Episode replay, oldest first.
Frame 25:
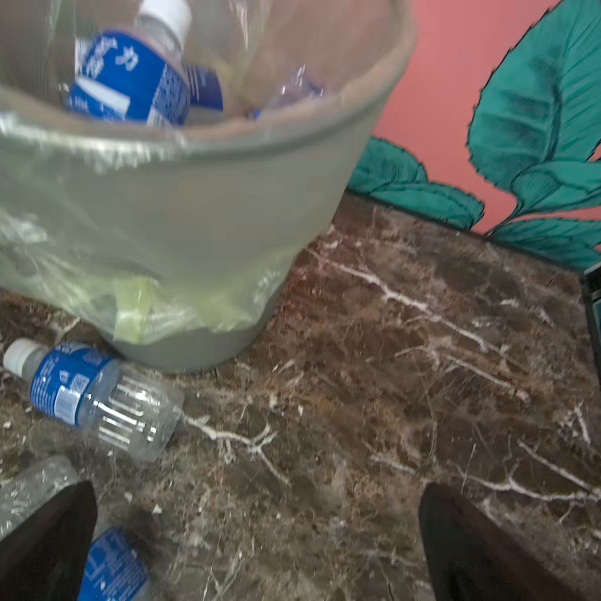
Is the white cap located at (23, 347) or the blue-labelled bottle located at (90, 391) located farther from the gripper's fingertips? white cap
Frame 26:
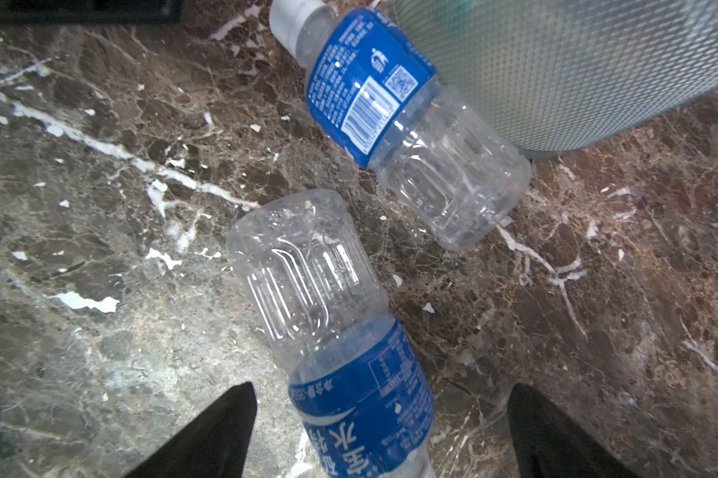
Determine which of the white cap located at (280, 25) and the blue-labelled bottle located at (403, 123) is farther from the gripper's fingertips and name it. white cap
